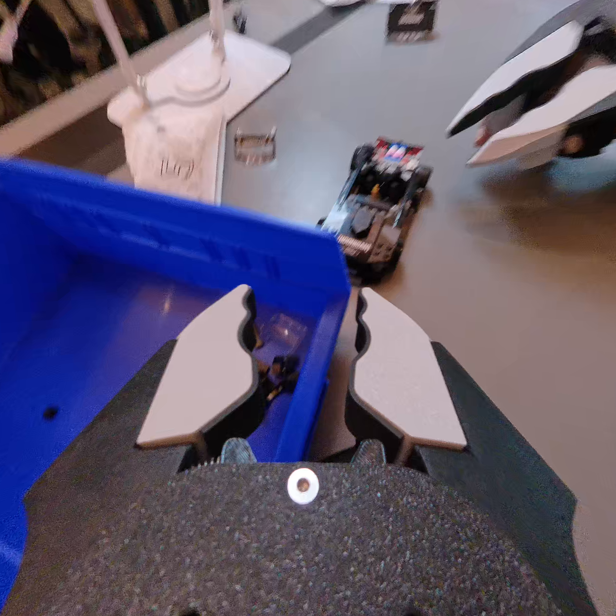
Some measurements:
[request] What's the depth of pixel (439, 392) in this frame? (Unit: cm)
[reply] 7.3 cm
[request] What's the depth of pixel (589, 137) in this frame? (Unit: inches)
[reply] 7.5 in
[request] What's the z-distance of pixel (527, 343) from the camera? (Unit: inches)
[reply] 8.2 in
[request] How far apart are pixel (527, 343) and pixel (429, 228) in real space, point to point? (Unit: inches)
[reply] 5.1 in
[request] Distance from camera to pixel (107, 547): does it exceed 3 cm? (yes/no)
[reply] yes
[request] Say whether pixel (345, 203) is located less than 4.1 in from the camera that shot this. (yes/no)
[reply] no
